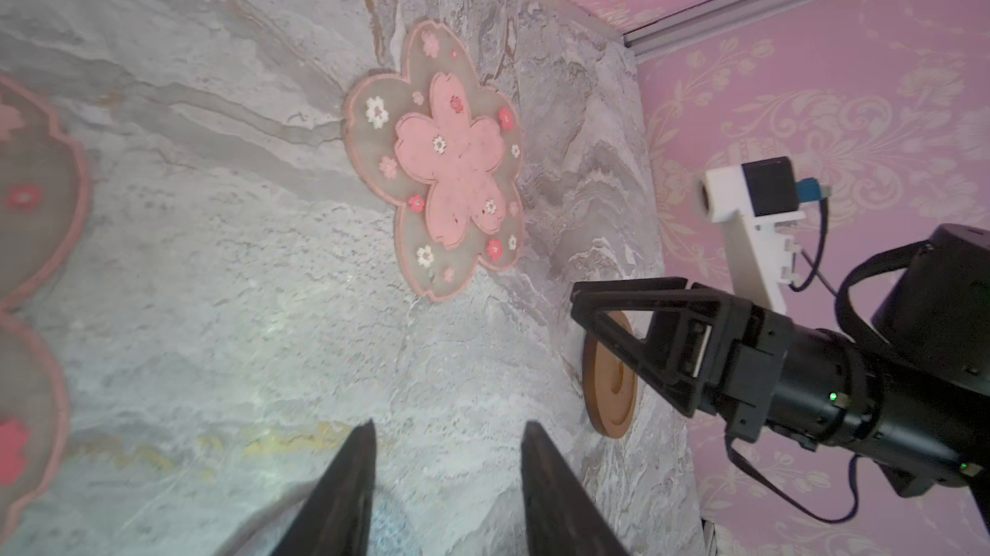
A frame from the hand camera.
The flower coaster at (x=432, y=128) is located 16.7cm from the end effector's fingertips.
The approach depth from the fingertips to the wooden disc at (x=612, y=384) is about 20.1cm.
For the fingers to line up with the wooden disc at (x=612, y=384), the hand should shift 15.9cm right.
